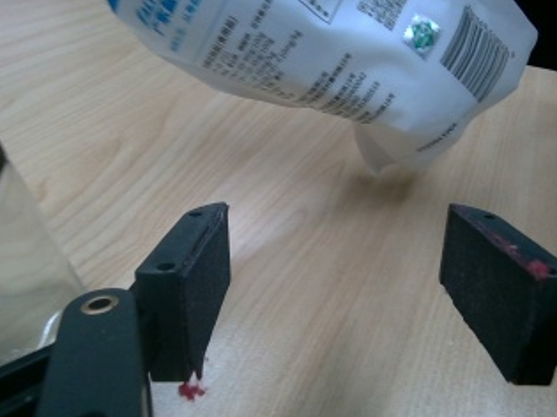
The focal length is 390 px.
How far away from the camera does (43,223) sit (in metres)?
0.189

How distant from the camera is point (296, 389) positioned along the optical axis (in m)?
0.131

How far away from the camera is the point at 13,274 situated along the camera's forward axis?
16.7 centimetres

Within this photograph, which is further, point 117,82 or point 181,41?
point 117,82

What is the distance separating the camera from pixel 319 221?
0.190 metres

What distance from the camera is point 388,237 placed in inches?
7.19

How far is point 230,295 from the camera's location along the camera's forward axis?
159 millimetres

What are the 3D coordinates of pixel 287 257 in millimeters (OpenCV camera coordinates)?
(4, 22, 174)

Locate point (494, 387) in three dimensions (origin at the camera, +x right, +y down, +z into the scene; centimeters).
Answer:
(7.6, 6.4, 13.1)

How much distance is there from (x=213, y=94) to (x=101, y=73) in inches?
3.82

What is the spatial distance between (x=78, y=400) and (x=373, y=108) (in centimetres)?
13.0

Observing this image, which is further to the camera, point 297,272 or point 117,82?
point 117,82

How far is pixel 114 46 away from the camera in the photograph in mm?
352

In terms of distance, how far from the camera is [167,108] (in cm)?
27.2

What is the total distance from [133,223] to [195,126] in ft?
0.298

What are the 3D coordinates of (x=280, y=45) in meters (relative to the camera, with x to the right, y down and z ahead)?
(0.001, -0.056, 0.131)

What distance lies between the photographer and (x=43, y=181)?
213 mm

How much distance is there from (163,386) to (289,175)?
0.124 metres

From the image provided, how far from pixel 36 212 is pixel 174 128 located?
9.5 centimetres

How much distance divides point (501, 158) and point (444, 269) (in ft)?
0.560

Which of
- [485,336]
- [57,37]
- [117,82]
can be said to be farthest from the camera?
[57,37]

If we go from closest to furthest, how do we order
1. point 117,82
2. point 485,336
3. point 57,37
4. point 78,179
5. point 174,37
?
1. point 485,336
2. point 174,37
3. point 78,179
4. point 117,82
5. point 57,37

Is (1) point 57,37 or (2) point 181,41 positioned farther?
(1) point 57,37
